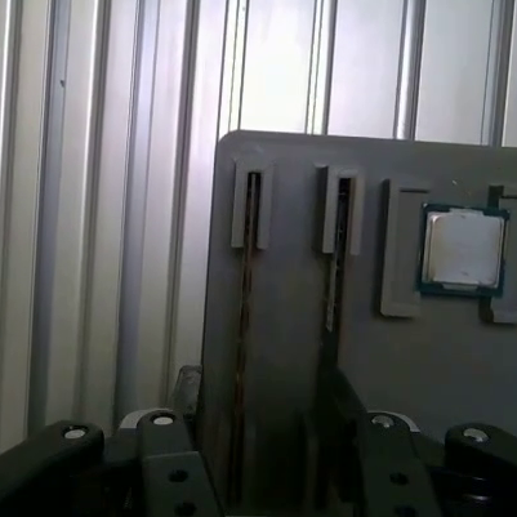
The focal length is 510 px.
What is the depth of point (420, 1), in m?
0.23
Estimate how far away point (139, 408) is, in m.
0.23
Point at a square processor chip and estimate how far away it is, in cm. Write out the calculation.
Position in the image: (463, 239)
Opposite edges: (460, 294), (466, 208)
Apparent size = √((466 − 460)² + (294 − 208)²) = 86 px
Physical size ≈ 3.6 cm
Distance = focal length × physical size / apparent size = 510 × 3.6 / 86 = 21.3 cm
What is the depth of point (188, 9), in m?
0.23
